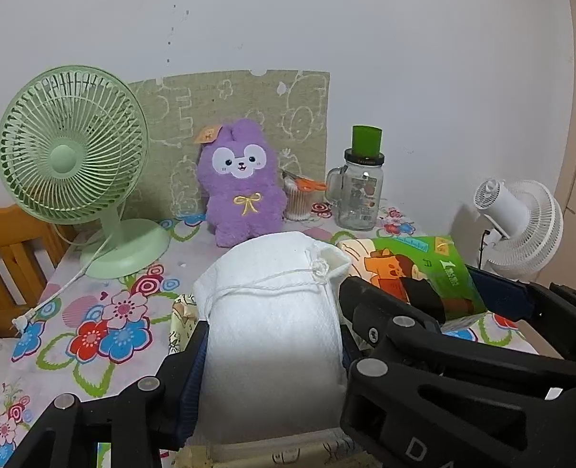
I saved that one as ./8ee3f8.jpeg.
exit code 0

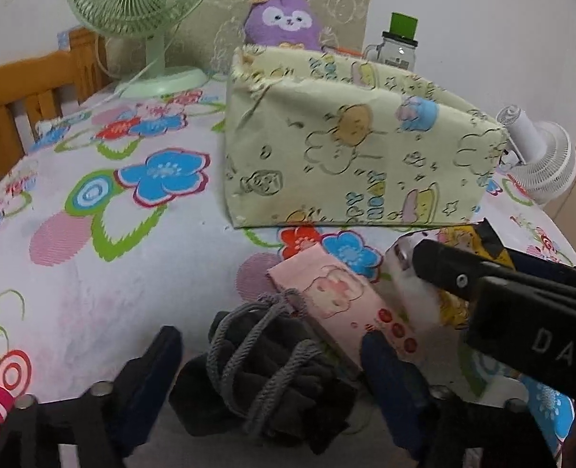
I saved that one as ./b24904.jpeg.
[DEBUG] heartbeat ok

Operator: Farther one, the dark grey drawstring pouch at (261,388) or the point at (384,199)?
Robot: The point at (384,199) is the farther one.
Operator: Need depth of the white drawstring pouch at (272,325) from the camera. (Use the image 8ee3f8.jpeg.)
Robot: The white drawstring pouch at (272,325) sits about 0.098 m away.
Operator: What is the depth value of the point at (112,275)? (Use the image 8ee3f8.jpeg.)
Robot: It's 0.398 m away.
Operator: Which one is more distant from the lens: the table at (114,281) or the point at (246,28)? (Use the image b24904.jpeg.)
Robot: Farther: the point at (246,28)
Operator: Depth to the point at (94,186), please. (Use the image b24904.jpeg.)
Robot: I'd say 0.210 m.
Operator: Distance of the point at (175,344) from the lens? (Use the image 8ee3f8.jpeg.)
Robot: The camera is 0.191 m from the point at (175,344).
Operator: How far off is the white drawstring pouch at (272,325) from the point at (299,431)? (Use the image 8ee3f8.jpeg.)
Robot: Estimated: 0.039 m.
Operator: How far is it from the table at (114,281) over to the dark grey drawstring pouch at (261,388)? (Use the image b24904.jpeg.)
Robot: Best guess: 0.112 m.
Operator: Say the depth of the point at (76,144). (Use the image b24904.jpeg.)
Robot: It's roughly 0.266 m from the lens.
